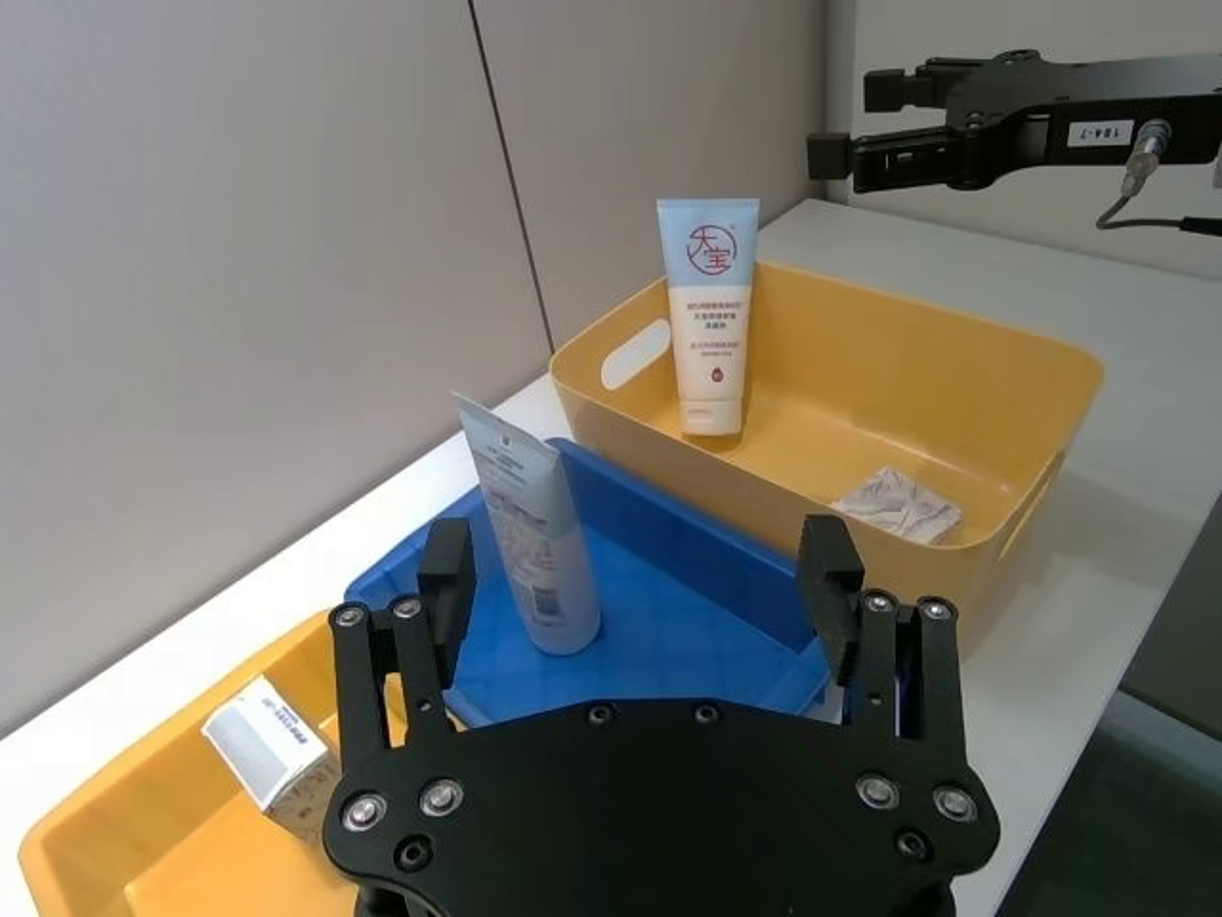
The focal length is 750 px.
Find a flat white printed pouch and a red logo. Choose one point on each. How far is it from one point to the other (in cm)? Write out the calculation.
Flat white printed pouch: at (896, 505), depth ≈ 50.8 cm
Red logo: at (713, 251), depth ≈ 50.0 cm
Difference in the image plane ≈ 21.1 cm
Depth difference = 50.8 - 50.0 = 0.8 cm
Straight-line distance = √(difference in the image plane² + depth difference²) = √(21.1² + 0.8²) = 21.1 cm
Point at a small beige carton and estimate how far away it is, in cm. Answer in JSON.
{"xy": [277, 747], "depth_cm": 29.3}
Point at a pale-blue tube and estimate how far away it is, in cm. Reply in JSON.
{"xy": [526, 545], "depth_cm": 40.1}
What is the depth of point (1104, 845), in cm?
100.4
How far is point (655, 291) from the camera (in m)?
0.583
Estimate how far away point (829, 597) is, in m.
0.160
